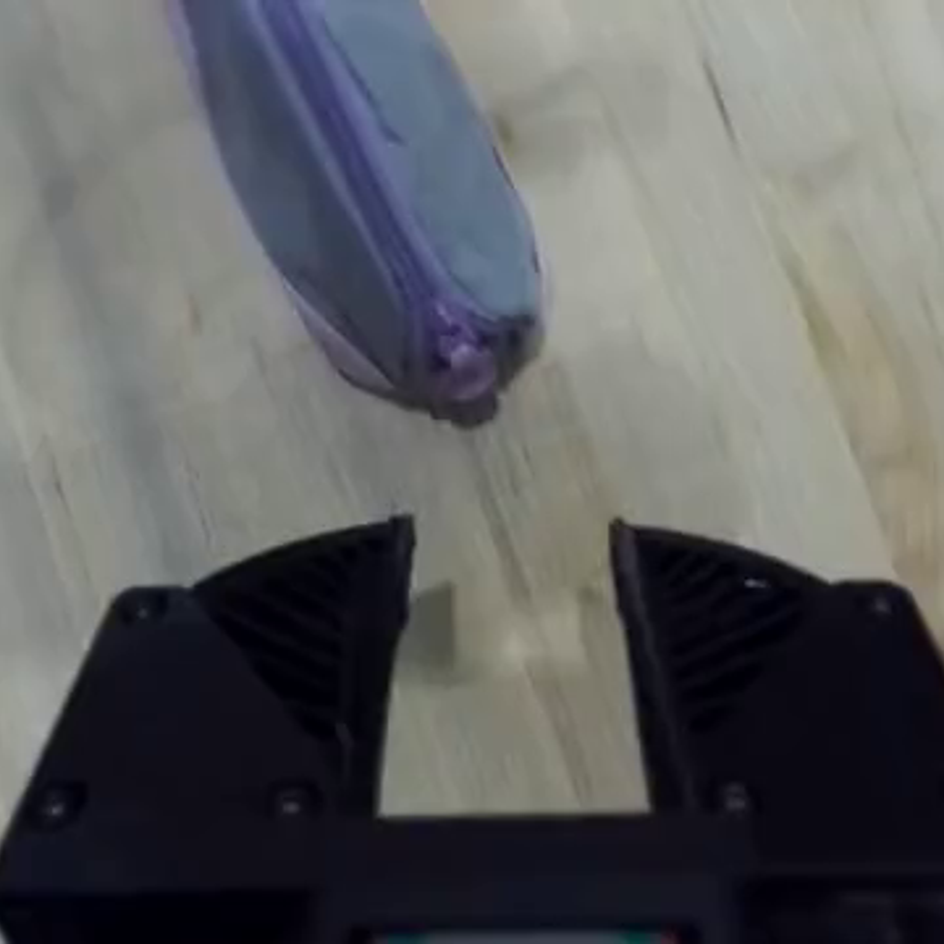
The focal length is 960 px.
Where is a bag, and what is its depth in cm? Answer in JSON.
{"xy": [373, 184], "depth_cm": 25.8}
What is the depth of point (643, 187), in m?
0.36
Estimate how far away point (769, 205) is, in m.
0.36
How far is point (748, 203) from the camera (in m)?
0.36
